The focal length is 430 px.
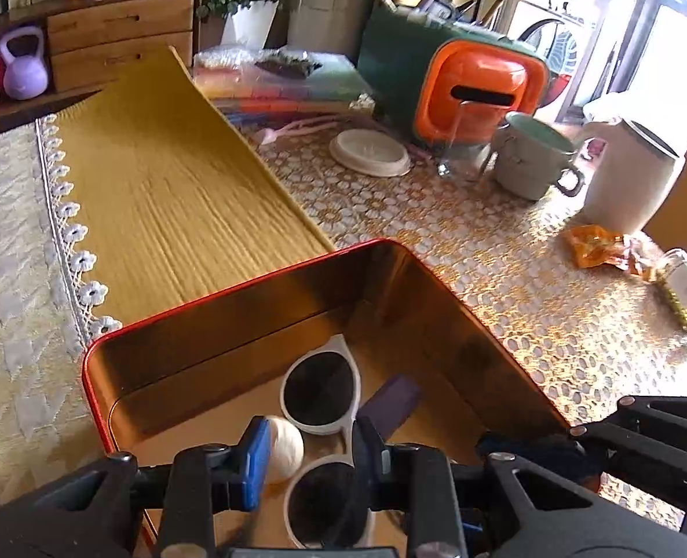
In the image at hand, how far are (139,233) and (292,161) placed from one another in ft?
0.553

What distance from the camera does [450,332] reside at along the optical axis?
9.29 inches

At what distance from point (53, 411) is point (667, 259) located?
57.8 cm

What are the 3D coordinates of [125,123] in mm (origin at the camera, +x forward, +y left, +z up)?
(402, 228, 173)

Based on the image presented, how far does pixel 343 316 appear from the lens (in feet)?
0.884

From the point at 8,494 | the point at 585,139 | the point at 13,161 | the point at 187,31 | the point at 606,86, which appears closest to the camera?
the point at 8,494

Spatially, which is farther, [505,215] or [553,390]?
[505,215]

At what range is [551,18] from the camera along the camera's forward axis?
4.817ft

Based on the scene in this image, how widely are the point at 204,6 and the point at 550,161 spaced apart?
51.19 inches

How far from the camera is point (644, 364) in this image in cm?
31.4

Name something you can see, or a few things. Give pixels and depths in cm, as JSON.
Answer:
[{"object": "small white ball", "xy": [287, 450], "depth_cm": 18.0}, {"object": "sunglasses", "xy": [322, 395], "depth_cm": 20.7}]

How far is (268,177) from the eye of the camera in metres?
0.361

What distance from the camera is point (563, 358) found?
0.978ft

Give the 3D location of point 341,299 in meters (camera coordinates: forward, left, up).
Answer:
(0.262, 0.001, -0.012)

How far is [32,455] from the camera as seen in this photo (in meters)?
0.172

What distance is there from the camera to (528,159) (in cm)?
41.4

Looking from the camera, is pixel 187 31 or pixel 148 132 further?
pixel 187 31

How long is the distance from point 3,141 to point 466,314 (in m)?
0.506
